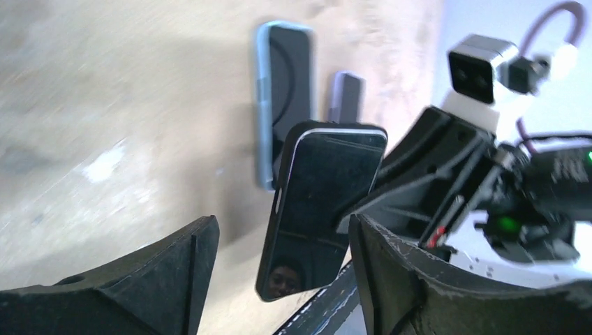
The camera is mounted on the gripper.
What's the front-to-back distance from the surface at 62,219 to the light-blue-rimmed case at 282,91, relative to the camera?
110 mm
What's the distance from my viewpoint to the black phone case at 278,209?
191 mm
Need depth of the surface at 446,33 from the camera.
756 mm
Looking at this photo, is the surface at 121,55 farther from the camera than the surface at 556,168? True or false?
False
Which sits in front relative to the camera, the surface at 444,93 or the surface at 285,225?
The surface at 285,225
